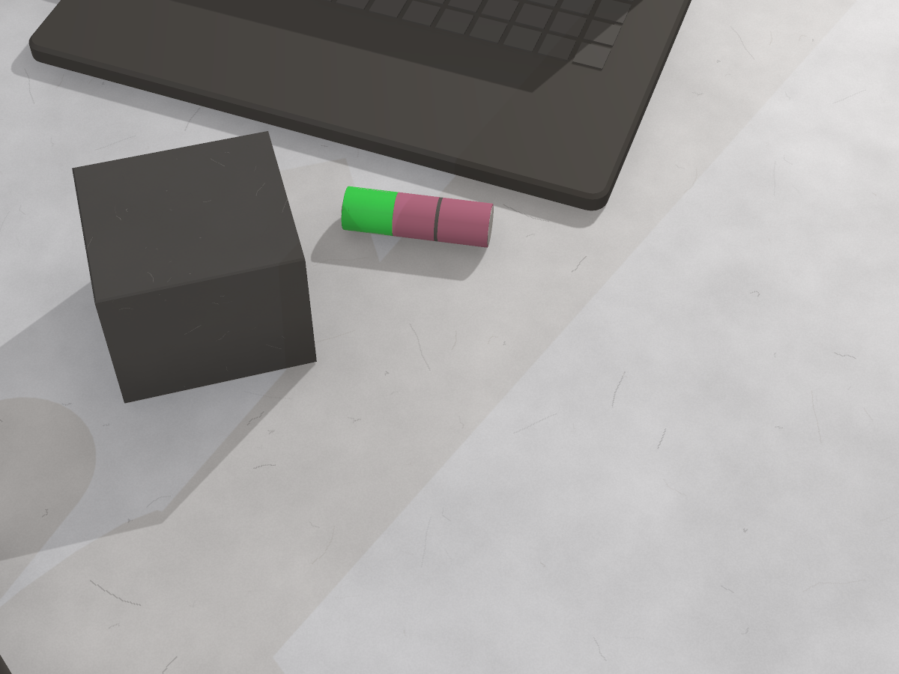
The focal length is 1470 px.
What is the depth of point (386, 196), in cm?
69.3
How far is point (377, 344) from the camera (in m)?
0.666
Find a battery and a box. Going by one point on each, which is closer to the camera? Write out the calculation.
Battery: pixel (417, 216), depth ~ 68.9 cm
Box: pixel (195, 266), depth ~ 60.0 cm
Depths: 60.0 < 68.9
Closer to the camera: box
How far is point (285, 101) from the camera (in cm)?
74.5
